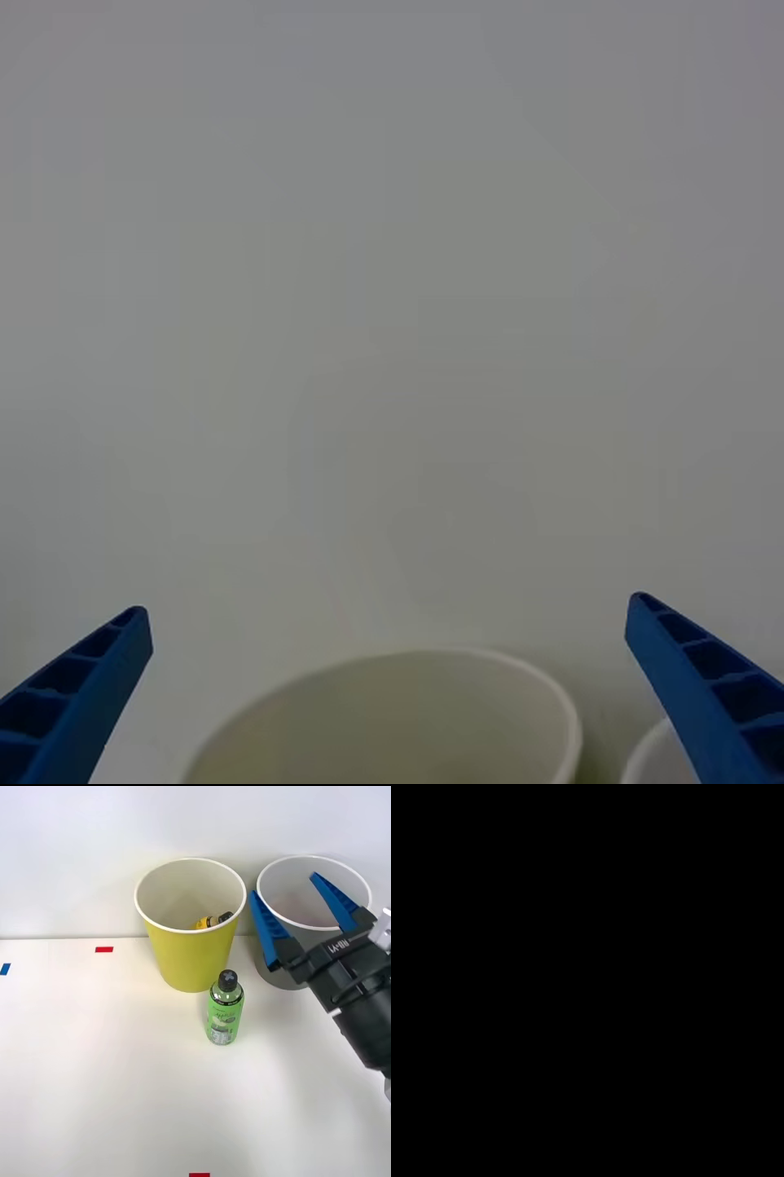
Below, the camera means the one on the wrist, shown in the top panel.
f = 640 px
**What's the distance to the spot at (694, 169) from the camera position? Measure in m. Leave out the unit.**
0.307

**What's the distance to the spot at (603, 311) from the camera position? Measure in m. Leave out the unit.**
0.333

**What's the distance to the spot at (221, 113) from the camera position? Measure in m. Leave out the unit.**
0.440

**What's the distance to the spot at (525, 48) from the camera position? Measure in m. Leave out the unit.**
0.340

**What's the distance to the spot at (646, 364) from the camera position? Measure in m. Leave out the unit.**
0.325

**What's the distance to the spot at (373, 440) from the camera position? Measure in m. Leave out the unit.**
0.410

